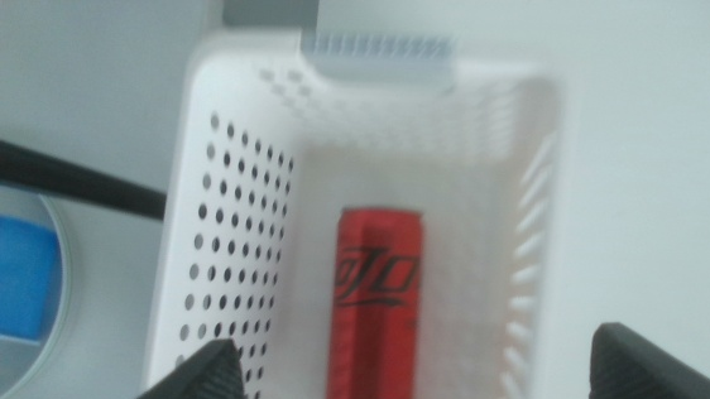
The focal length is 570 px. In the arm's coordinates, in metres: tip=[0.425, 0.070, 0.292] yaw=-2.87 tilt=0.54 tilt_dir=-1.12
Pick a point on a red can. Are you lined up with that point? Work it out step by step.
Red can: pixel (375, 330)
Spot straight below the gripper: (460, 340)
Error right in the image ≈ -0.044 m
Error up in the image ≈ 0.008 m
Image right, in the arm's axes = (cos(yaw), sin(yaw)) = (cos(-2.87), sin(-2.87)) = (-0.963, -0.268)
Image up, in the arm's axes = (-sin(yaw), cos(yaw)) = (0.268, -0.963)
Move = error right × image right + error up × image up = -0.044 × (-0.963, -0.268) + 0.008 × (0.268, -0.963) = (0.045, 0.004) m
New position = tip + move = (0.425, 0.070) + (0.045, 0.004) = (0.470, 0.074) m
Length of the move = √(0.045² + 0.004²) = 0.045 m
Lined up (within 0.02 m)? 0.045 ≥ 0.02, so no
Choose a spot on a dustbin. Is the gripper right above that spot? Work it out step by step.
Dustbin: pixel (229, 227)
Spot straight below the gripper: (460, 340)
Error right in the image ≈ -0.114 m
Error up in the image ≈ 0.064 m
Image right, in the arm's axes = (cos(yaw), sin(yaw)) = (cos(-2.87), sin(-2.87)) = (-0.963, -0.268)
Image up, in the arm's axes = (-sin(yaw), cos(yaw)) = (0.268, -0.963)
Move = error right × image right + error up × image up = -0.114 × (-0.963, -0.268) + 0.064 × (0.268, -0.963) = (0.127, -0.031) m
New position = tip + move = (0.425, 0.070) + (0.127, -0.031) = (0.552, 0.039) m
Length of the move = √(0.127² + (-0.031)²) = 0.131 m
Lined up (within 0.02 m)? 0.131 ≥ 0.02, so no
